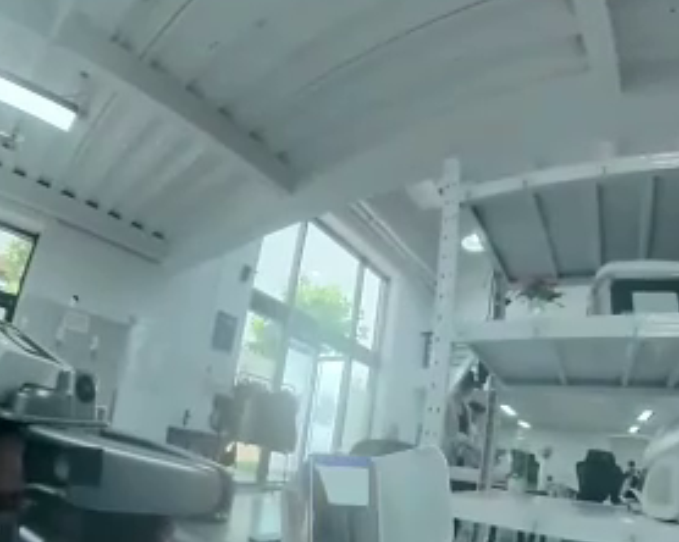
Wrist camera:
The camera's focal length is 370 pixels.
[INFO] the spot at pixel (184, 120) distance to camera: 1.98 m
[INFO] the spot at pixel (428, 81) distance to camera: 1.87 m
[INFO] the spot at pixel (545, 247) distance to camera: 1.21 m
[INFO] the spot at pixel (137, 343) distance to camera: 3.00 m
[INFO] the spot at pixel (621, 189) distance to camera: 0.88 m
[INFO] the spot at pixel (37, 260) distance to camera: 2.70 m
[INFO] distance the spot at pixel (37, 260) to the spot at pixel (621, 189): 3.74 m
